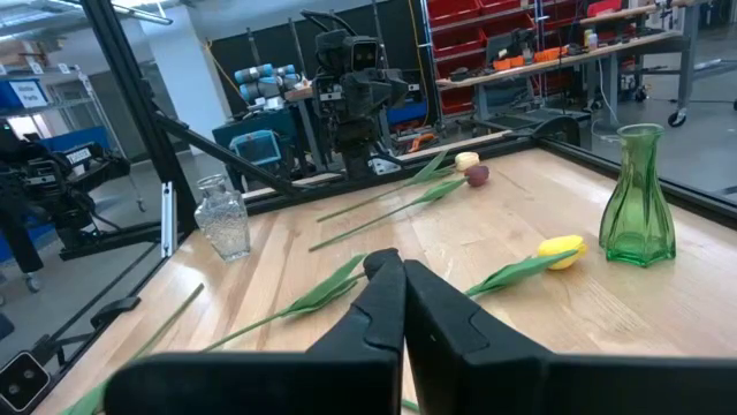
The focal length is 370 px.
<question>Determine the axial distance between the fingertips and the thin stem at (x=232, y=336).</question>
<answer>I'd say 228 millimeters.</answer>
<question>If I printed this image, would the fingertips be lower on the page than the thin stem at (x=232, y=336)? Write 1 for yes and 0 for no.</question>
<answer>0.</answer>
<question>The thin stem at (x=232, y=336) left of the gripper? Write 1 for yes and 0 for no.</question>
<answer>1</answer>
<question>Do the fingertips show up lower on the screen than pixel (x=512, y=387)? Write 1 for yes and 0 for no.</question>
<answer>0.</answer>
